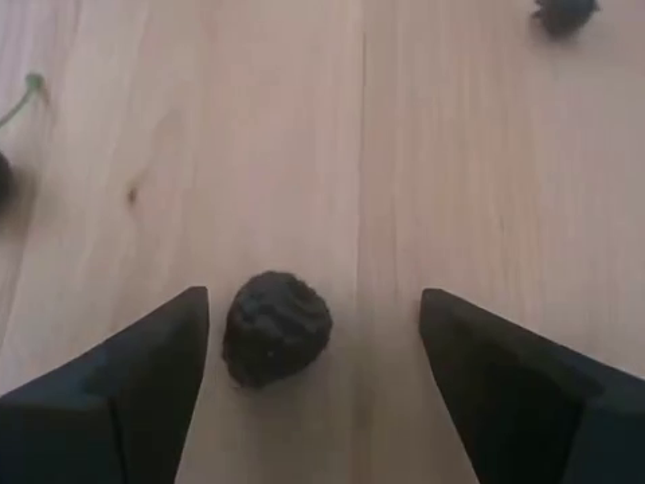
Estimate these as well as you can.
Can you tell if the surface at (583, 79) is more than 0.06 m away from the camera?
Yes.
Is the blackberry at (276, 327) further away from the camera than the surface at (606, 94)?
No.
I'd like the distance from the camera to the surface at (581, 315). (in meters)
0.107 m.
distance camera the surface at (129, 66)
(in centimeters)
12.5 cm.
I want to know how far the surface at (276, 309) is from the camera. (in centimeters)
9.6 cm.
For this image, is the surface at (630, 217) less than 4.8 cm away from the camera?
No.
